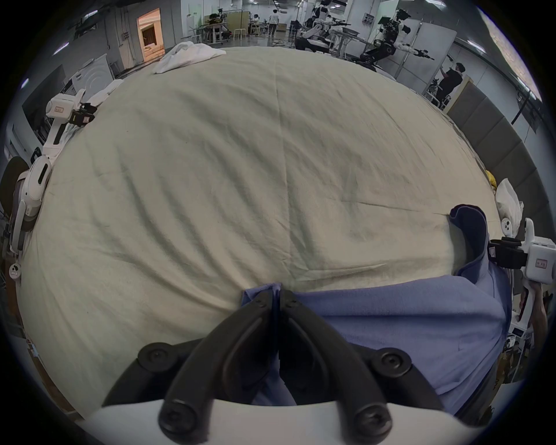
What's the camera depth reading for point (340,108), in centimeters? 18.5 centimeters
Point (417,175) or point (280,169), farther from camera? point (417,175)
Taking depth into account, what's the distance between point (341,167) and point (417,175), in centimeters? 12.1 centimeters
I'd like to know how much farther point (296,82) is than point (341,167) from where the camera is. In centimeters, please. 7.7 centimeters
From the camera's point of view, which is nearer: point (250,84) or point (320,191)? point (320,191)
